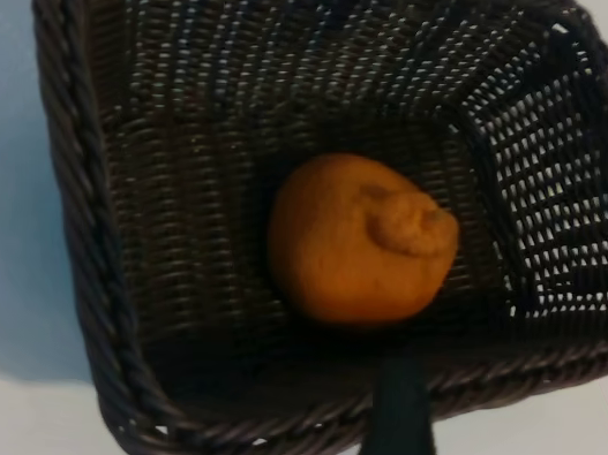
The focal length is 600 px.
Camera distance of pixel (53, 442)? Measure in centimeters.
18.0
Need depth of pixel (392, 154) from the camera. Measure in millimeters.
233
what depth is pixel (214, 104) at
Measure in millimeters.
208
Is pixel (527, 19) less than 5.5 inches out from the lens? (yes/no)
no
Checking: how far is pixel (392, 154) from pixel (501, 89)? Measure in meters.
0.049
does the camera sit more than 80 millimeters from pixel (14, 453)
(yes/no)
yes
